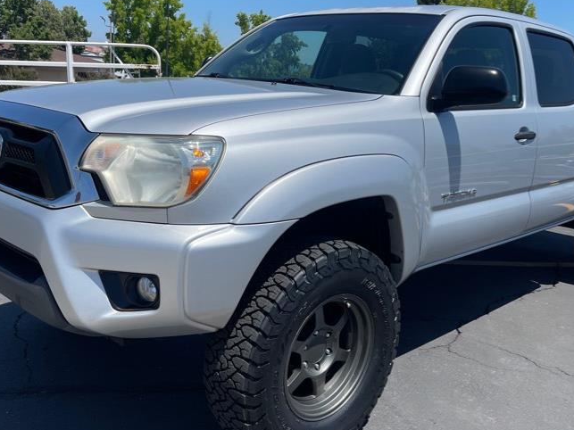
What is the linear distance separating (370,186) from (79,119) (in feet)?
3.90

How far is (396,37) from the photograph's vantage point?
11.4 feet

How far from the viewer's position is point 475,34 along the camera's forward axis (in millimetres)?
3674

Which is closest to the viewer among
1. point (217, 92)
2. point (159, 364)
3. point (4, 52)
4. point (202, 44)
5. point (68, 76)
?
point (217, 92)

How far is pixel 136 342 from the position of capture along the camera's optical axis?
3861 mm

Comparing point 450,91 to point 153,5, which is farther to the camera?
point 153,5

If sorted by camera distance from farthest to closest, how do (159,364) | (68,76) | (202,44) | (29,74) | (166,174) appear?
1. (202,44)
2. (29,74)
3. (68,76)
4. (159,364)
5. (166,174)

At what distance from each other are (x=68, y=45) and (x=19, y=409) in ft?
26.5

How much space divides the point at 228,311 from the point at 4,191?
105cm

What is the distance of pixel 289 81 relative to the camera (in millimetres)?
3512

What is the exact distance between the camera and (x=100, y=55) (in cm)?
2455

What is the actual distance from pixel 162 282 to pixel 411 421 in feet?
5.00

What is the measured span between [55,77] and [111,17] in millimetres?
10598

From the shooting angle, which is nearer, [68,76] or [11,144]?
[11,144]

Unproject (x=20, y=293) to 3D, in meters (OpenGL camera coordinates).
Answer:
(-0.99, -0.29, -2.48)

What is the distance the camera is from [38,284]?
240cm

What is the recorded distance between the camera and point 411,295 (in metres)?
4.82

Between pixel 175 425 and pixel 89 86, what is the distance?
5.28ft

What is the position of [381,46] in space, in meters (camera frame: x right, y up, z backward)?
(0.52, 0.92, -3.48)

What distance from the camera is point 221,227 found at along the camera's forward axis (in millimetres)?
2301

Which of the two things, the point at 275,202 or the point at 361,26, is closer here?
the point at 275,202

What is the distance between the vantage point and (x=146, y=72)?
39.6 feet

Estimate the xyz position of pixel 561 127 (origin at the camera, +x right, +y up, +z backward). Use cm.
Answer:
(180, 58, -415)
